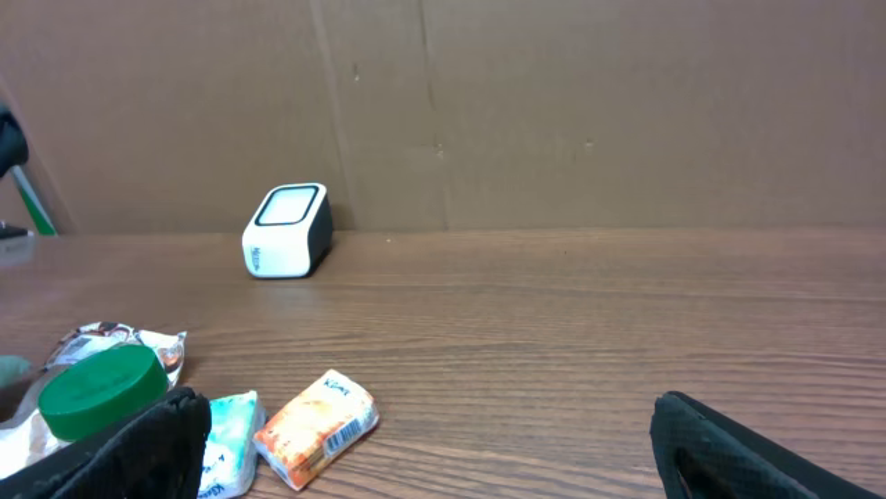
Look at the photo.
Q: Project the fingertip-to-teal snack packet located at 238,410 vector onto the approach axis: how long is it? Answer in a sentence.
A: The axial distance from the jaws to the teal snack packet located at 238,410 is 17.3 cm.
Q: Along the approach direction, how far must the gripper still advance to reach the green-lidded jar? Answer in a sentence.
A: Along the tool axis, the green-lidded jar sits beyond the tool tip by 14.9 cm.
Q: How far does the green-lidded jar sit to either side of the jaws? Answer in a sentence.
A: Lining my fingers up with the green-lidded jar takes a sideways move of 20.7 cm to the left.
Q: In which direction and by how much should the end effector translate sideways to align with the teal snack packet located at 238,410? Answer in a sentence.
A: To line the gripper up with the teal snack packet located at 238,410, it needs to move 14.7 cm to the left.
